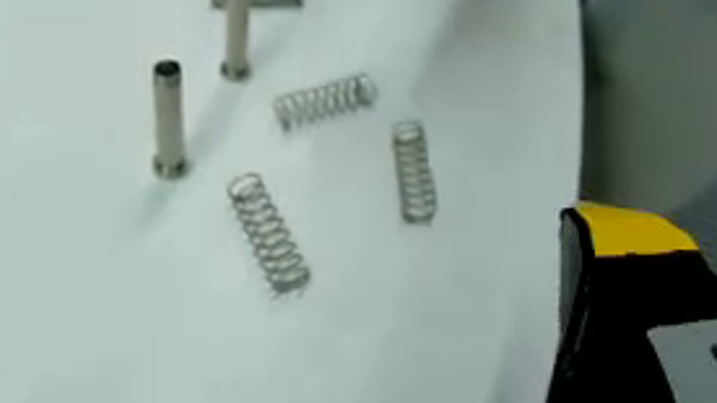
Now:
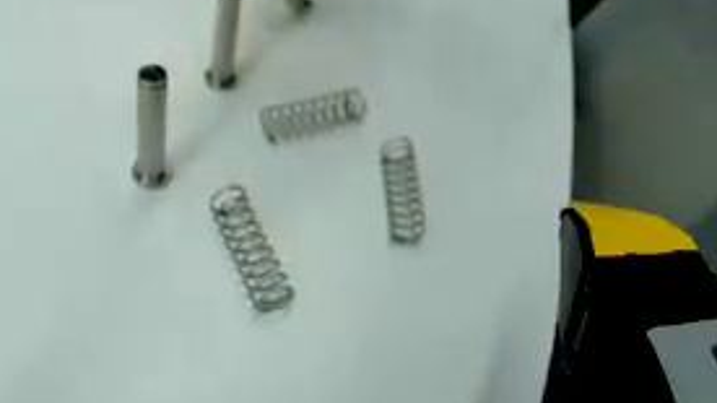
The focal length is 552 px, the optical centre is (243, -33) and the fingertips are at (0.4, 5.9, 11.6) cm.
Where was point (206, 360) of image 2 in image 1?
[220, 349]
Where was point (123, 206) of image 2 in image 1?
[140, 198]
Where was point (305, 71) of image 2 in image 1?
[316, 59]
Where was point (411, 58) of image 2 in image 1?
[420, 42]
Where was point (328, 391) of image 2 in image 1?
[344, 369]
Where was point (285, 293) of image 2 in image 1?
[301, 274]
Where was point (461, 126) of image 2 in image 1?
[469, 110]
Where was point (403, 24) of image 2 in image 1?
[411, 9]
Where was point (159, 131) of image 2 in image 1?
[176, 123]
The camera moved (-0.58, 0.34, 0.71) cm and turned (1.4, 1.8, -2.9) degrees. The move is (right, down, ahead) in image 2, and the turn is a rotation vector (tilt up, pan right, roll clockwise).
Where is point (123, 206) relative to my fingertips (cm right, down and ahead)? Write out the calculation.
Match in image 1: (140, 198)
Lens distortion: too large to triangulate
Depth ≈ 21.2 cm
Right of the camera ≈ -5.0 cm
Down from the camera ≈ 10.0 cm
Offset = (right, down, depth) - fingertips = (-5.0, 10.0, 21.2) - (0.4, 5.9, 11.6) = (-5.4, 4.1, 9.6) cm
Between the fingers? no
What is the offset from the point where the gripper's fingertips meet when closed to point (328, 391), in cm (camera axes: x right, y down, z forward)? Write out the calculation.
Match in image 1: (344, 369)
Lens distortion: too large to triangulate
Depth ≈ 14.7 cm
Right of the camera ≈ 2.9 cm
Down from the camera ≈ 14.6 cm
Offset = (right, down, depth) - fingertips = (2.9, 14.6, 14.7) - (0.4, 5.9, 11.6) = (2.5, 8.7, 3.1) cm
Between the fingers? no
